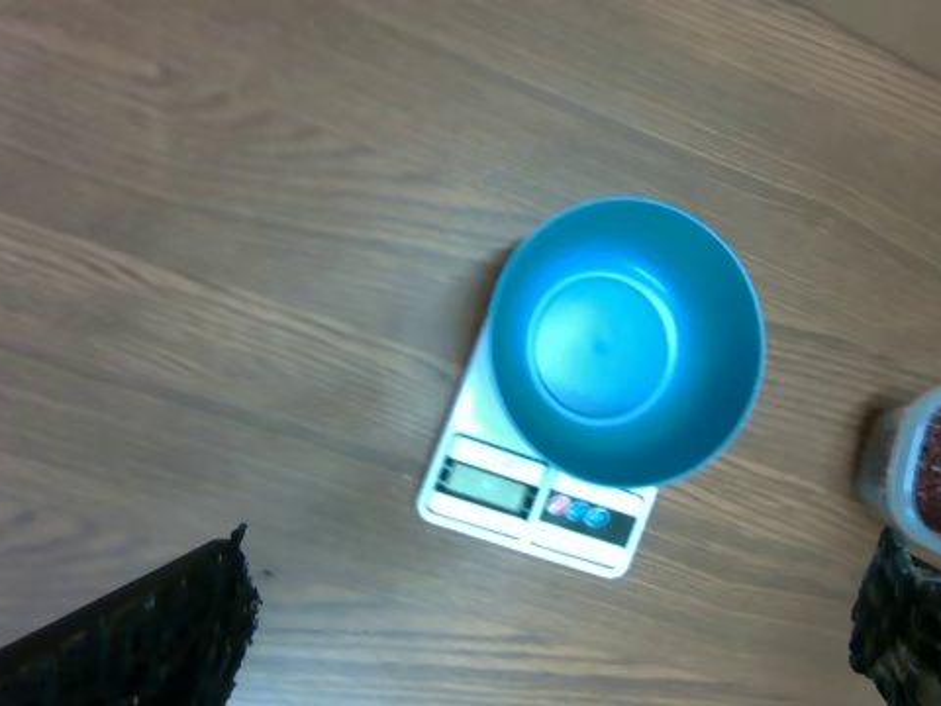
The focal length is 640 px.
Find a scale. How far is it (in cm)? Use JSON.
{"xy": [496, 497], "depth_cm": 42.8}
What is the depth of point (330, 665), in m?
0.413
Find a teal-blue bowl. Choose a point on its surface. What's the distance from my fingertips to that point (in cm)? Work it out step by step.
Where the fingertips would meet: at (560, 579), depth ≈ 9.5 cm
Teal-blue bowl: at (628, 322), depth ≈ 43.9 cm
Forward = object depth - fingertip depth = 43.9 - 9.5 = 34.4 cm
Right of the fingertips ≈ 4.3 cm
Down from the fingertips ≈ -5.5 cm
Straight-line distance = √(forward² + right² + down²) = √(34.4² + 4.3² + (-5.5)²) = 35.1 cm
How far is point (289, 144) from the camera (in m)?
0.422
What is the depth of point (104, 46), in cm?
39.8
